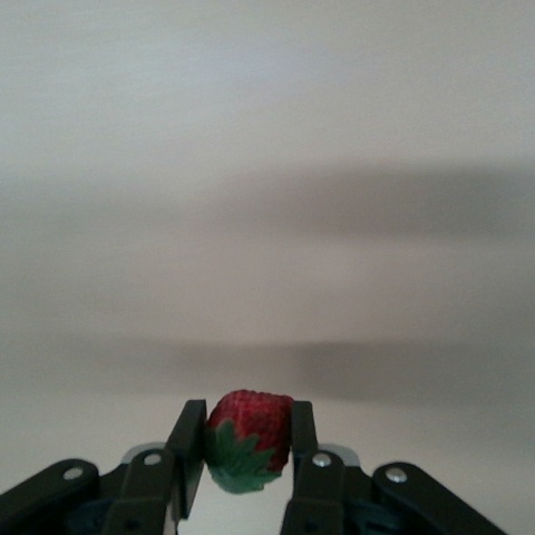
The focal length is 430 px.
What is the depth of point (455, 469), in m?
0.228
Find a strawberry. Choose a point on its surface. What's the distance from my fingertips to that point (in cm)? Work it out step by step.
Where the fingertips would meet: at (250, 426), depth ~ 16.4 cm
Strawberry: at (247, 434), depth ~ 13.4 cm
Ahead = object depth - fingertip depth = 13.4 - 16.4 = -3.0 cm
Right of the fingertips ~ 0.1 cm
Down from the fingertips ~ -0.8 cm
Straight-line distance = sqrt(ahead**2 + right**2 + down**2) = sqrt((-3.0)**2 + 0.1**2 + (-0.8)**2) = 3.1 cm
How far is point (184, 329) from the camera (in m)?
0.215
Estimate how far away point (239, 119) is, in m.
0.182
